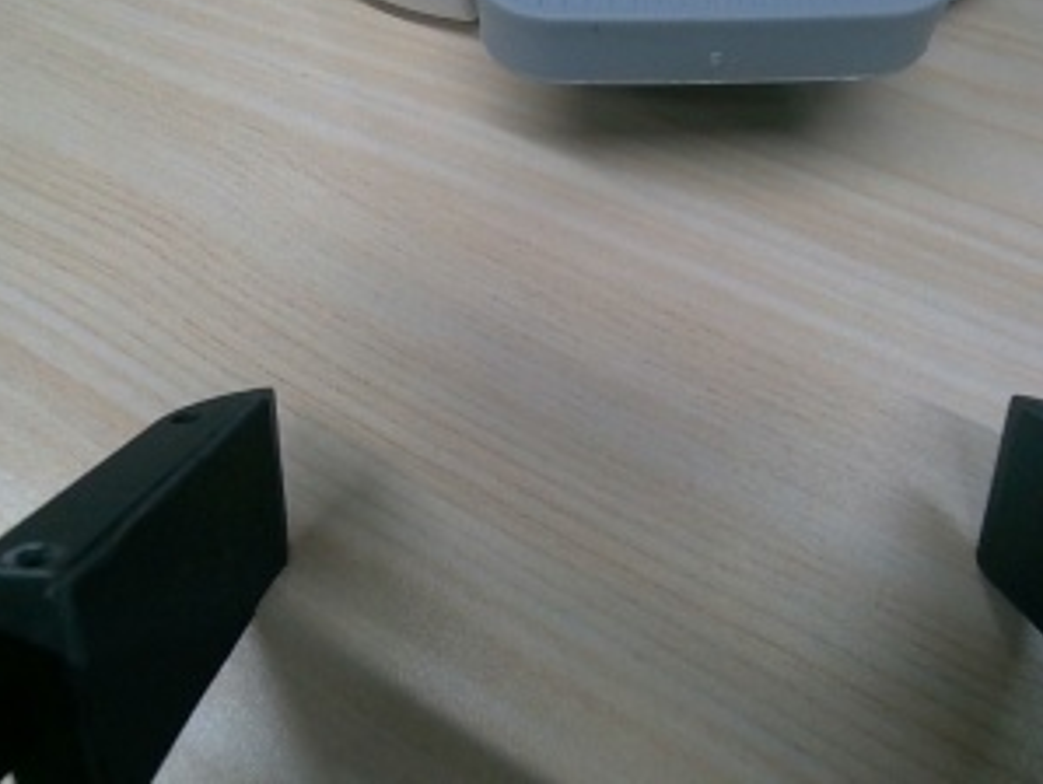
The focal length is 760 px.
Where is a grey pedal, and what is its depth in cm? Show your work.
Position in the image: (600, 12)
Edges: (481, 14), (936, 14)
Apparent span = 936 − 481 = 455 px
Physical span ≈ 6.1 cm
Depth = focal length × physical span / apparent span = 760 × 6.1 / 455 = 10.2 cm
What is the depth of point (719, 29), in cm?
10.0
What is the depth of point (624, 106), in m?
0.137
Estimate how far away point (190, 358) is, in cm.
11.3
